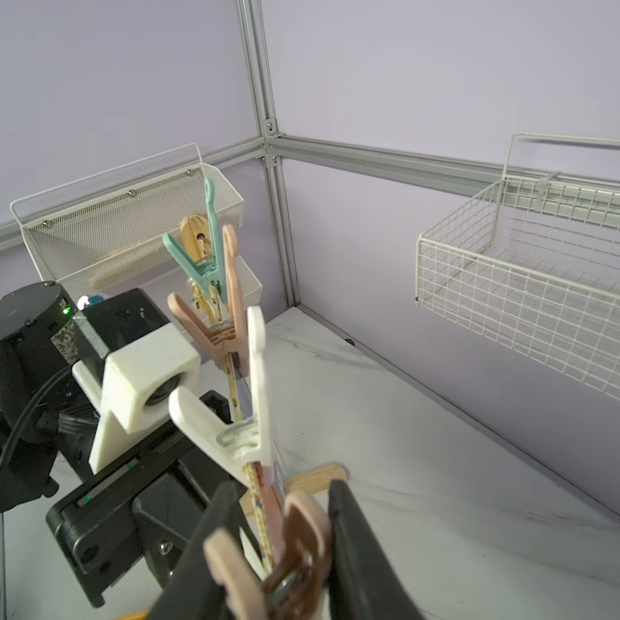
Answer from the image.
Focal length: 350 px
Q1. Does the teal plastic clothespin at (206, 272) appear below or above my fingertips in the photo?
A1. Above.

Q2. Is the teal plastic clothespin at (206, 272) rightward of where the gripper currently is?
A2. no

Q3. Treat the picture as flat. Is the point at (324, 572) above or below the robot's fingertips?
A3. Below.

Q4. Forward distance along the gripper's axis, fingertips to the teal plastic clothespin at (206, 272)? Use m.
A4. Approx. 0.108 m.

